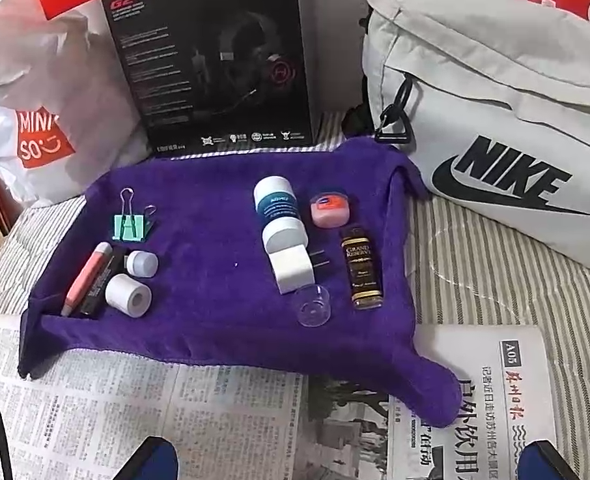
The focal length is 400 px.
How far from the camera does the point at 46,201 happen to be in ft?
1.591

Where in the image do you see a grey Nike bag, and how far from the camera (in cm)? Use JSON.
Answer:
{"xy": [555, 143], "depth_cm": 25.6}

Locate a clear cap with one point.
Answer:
[313,310]

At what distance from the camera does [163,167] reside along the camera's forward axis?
424mm

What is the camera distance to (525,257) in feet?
1.026

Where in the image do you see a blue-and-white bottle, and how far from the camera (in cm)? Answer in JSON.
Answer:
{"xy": [278, 215], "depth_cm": 32.8}

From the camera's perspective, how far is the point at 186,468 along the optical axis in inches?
9.07

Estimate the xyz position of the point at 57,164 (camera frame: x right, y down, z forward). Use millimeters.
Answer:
(-290, -107, 426)

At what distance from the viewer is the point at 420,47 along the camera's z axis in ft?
0.996

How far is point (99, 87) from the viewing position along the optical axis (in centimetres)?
40.7

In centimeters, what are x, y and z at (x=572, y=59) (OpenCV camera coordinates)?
(22.3, -17.2, 25.9)

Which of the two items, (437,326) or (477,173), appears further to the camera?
(477,173)

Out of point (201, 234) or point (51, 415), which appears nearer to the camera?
point (51, 415)

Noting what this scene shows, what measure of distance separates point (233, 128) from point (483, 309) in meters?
0.337

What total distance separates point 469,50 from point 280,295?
256mm

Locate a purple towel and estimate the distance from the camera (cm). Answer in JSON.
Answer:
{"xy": [223, 280], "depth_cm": 33.3}

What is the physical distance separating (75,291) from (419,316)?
313 mm

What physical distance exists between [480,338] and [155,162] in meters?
0.372

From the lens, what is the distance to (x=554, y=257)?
0.309m

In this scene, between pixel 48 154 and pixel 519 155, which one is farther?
pixel 48 154

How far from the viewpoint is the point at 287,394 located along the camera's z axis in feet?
0.850

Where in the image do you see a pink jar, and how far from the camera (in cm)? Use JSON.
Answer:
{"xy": [329, 208], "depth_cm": 34.9}

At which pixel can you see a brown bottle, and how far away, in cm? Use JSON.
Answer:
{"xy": [361, 268], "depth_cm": 30.8}
